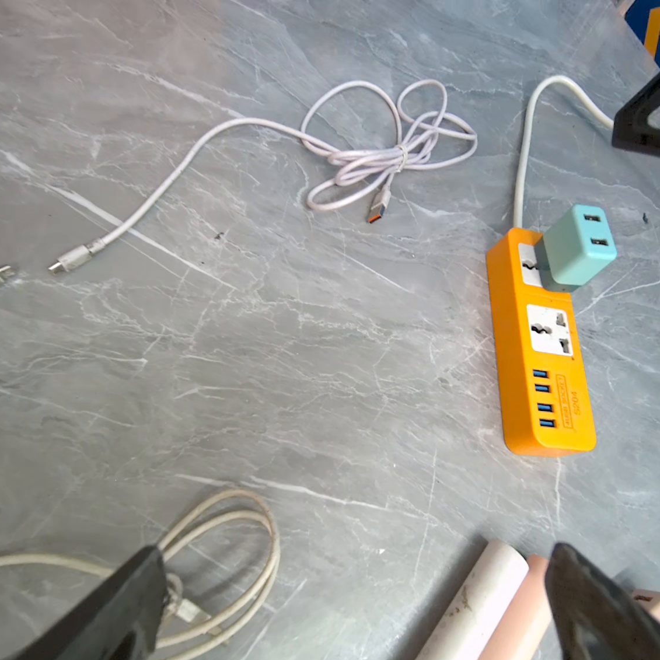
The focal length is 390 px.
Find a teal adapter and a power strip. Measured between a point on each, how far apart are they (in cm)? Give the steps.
Teal adapter: pixel (575, 249), depth ≈ 25.9 cm
Power strip: pixel (543, 383), depth ≈ 26.4 cm
Gap in the image plane ≈ 8.5 cm
Depth gap = 26.4 − 25.9 = 0.5 cm
Distance = √(gap in the image plane² + depth gap²) = √(8.5² + 0.5²) = 8.5 cm
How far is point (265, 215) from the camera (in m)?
0.289
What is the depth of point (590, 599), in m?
0.079
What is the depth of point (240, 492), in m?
0.208
